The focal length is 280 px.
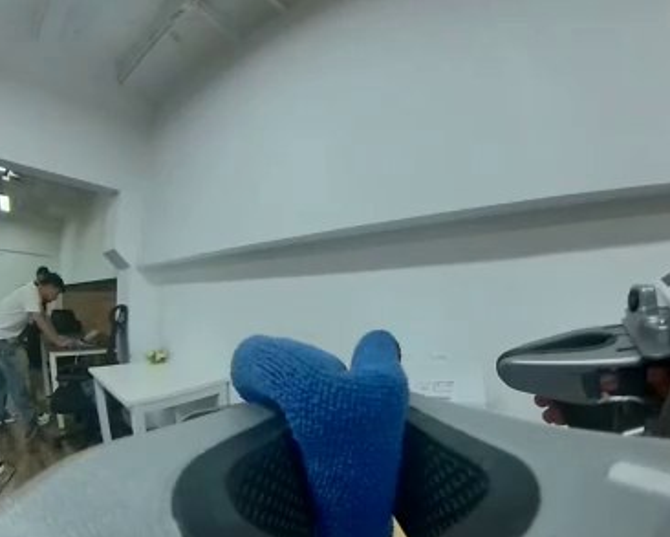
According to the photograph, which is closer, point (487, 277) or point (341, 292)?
point (487, 277)

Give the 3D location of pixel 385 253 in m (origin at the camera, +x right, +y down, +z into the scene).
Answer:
(0.206, -0.060, 1.114)

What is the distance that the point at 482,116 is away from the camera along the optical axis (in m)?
0.80

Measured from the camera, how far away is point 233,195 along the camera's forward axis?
1439 mm

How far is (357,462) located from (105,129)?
302.2 cm

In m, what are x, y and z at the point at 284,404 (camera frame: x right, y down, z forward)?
(-0.015, 0.041, 0.079)

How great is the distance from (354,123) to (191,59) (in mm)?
1874

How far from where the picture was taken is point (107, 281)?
251.4 centimetres

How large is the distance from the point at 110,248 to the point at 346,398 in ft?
9.04

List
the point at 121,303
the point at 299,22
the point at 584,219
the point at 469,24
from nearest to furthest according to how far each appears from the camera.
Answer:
1. the point at 584,219
2. the point at 469,24
3. the point at 299,22
4. the point at 121,303

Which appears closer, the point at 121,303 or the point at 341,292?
the point at 341,292

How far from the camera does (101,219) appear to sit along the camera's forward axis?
2.58 m

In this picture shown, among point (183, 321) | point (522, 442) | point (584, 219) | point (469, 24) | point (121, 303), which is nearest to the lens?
point (522, 442)

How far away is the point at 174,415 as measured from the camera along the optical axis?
1.90m

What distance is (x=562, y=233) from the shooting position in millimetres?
766

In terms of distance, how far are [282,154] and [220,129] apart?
0.68m

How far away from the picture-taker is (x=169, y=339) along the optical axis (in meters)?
1.99

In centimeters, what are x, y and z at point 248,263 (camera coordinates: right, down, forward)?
(-49.7, -3.0, 155.0)

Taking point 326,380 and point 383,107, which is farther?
point 383,107

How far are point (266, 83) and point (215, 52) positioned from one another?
94.2cm

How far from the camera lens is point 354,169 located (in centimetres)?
105.0

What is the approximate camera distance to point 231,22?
4.982 feet

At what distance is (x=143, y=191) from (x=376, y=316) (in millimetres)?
2362
